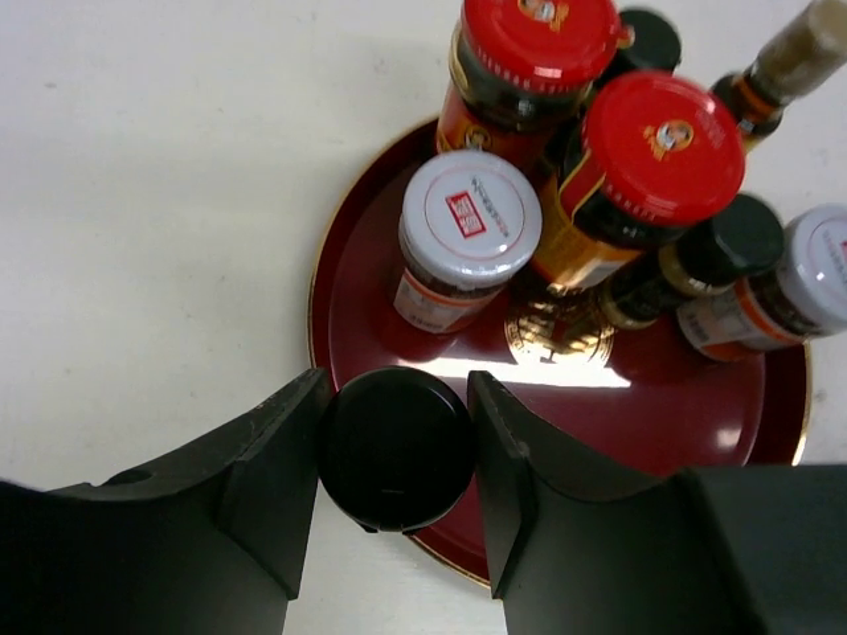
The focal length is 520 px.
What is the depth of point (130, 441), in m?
0.271
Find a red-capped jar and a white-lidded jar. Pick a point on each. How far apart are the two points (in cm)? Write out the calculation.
Red-capped jar: pixel (527, 58), depth ≈ 19.9 cm
White-lidded jar: pixel (471, 211), depth ≈ 22.3 cm
Offset across the image ≈ 5.8 cm
Depth offset = 22.3 - 19.9 = 2.4 cm
Distance = sqrt(offset across the image^2 + depth offset^2) = sqrt(5.8^2 + 2.4^2) = 6.3 cm
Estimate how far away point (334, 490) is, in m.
0.128
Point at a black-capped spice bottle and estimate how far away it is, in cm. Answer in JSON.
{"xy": [739, 244], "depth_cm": 22.6}
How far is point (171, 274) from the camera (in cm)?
29.7
